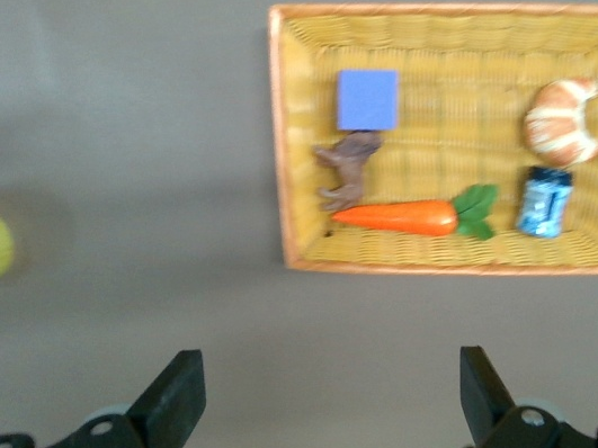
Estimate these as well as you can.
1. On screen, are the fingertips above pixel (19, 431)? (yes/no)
Yes.
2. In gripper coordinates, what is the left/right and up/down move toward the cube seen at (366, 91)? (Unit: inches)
Go 0.7 inches right and 5.2 inches up.
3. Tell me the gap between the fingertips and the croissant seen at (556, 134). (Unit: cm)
roughly 41.1 centimetres
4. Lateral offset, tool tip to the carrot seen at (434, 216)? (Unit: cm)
Approximately 9.7 centimetres right.
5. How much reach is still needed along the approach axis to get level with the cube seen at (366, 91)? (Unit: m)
Approximately 0.310 metres.
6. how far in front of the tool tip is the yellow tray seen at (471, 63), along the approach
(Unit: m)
The yellow tray seen at (471, 63): 0.362 metres.
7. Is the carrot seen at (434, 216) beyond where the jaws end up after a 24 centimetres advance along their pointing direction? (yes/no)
Yes
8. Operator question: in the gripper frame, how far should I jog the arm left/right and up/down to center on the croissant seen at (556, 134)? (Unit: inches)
Shift 9.0 inches right and 3.5 inches up.
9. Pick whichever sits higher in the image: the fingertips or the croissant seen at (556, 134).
The croissant seen at (556, 134) is higher in the image.
